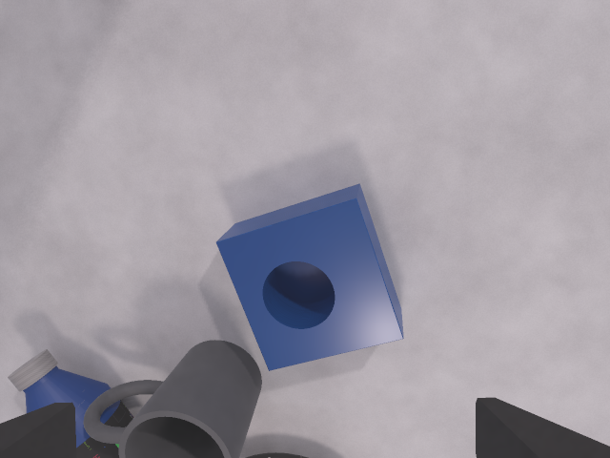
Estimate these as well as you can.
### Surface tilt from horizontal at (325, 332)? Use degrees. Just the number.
0

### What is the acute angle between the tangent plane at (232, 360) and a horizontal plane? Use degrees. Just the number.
88

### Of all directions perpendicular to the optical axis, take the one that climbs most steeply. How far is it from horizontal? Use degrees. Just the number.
19

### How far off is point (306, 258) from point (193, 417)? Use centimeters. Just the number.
11.0

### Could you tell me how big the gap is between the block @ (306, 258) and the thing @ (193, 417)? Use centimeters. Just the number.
2.6

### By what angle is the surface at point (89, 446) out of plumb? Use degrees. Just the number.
48

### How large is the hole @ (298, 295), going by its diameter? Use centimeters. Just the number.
4.4

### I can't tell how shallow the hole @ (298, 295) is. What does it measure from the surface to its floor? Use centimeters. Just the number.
3.8

